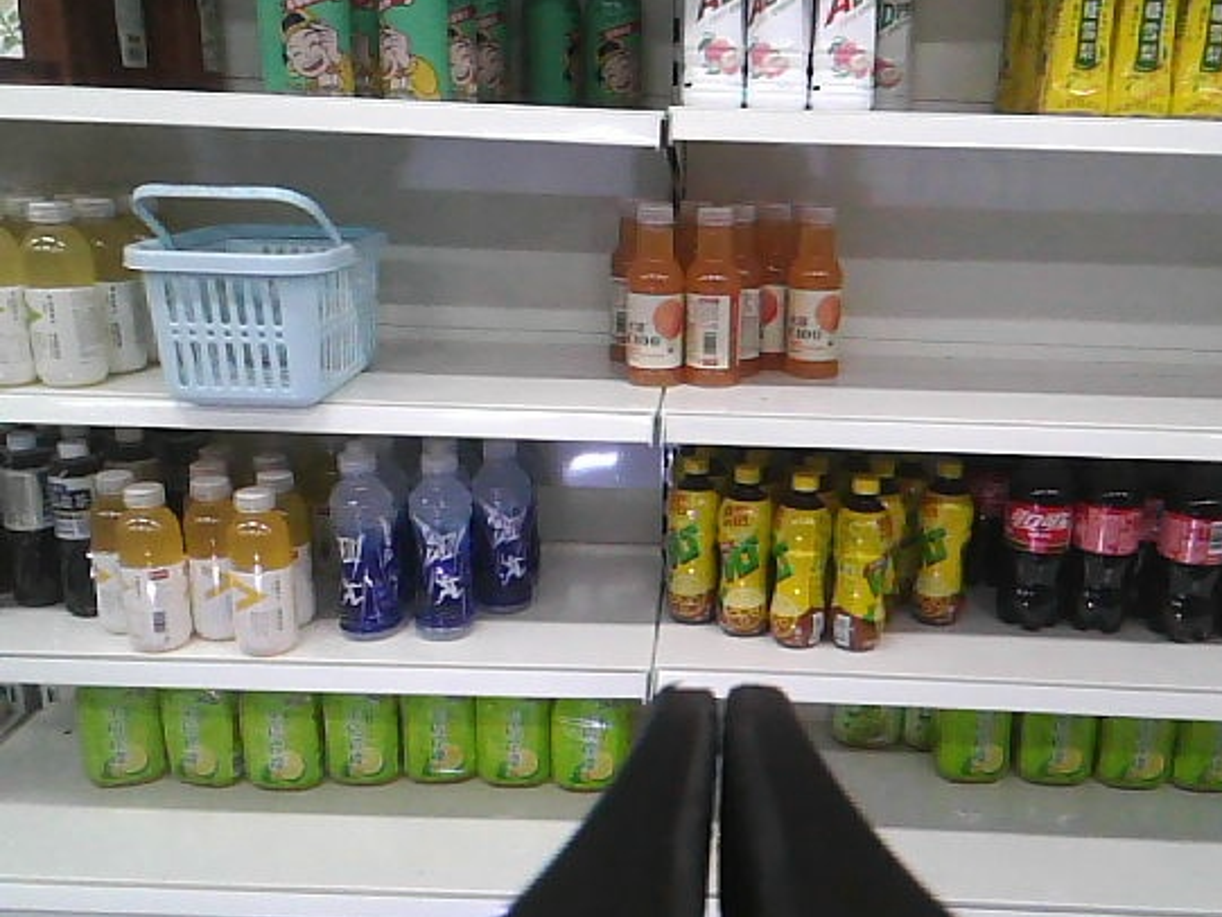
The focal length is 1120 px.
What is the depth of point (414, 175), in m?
1.425
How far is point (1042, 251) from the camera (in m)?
1.271
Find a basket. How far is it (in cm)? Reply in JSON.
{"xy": [263, 310], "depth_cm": 108.1}
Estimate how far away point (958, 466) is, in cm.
115.8
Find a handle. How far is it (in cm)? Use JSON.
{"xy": [147, 195], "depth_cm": 105.5}
